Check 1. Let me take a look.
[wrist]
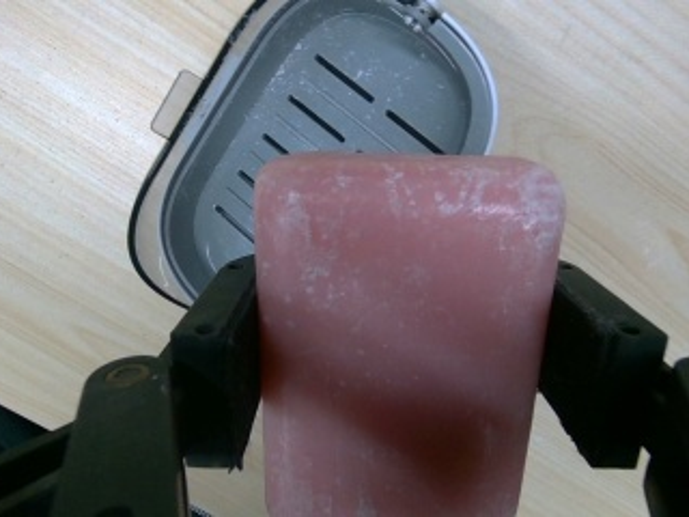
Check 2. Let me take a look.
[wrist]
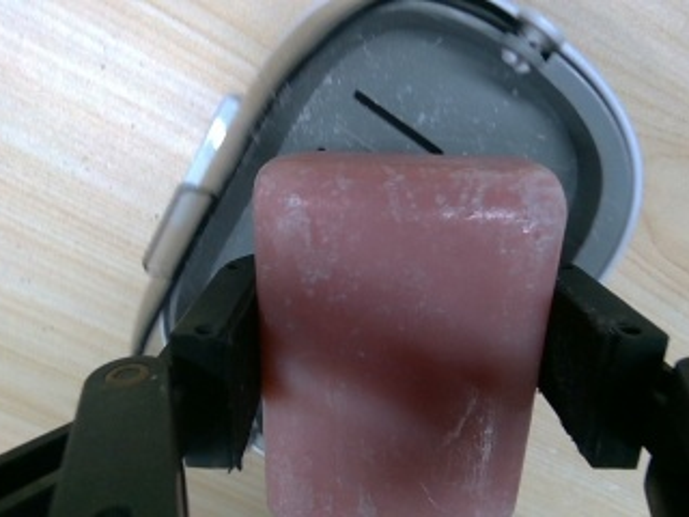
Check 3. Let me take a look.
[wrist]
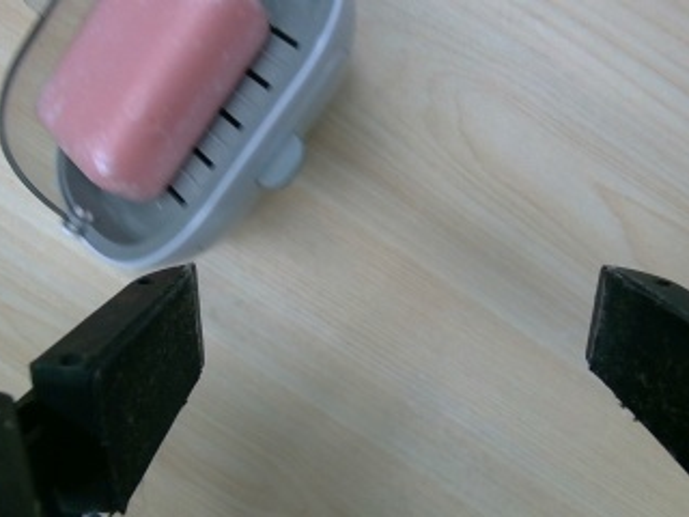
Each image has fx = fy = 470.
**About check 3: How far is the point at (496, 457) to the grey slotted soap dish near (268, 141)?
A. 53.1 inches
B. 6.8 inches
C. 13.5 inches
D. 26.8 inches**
B

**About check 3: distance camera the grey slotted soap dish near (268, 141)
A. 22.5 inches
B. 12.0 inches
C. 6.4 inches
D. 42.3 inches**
C

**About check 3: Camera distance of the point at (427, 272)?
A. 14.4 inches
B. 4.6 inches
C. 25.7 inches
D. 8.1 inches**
D

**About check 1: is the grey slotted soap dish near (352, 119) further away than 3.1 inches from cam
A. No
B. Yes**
B

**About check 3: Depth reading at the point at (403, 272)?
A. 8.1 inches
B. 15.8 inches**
A

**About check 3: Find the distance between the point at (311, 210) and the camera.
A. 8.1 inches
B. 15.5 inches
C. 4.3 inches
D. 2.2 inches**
A

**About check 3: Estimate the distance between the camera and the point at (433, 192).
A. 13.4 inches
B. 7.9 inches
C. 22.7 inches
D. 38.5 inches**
B

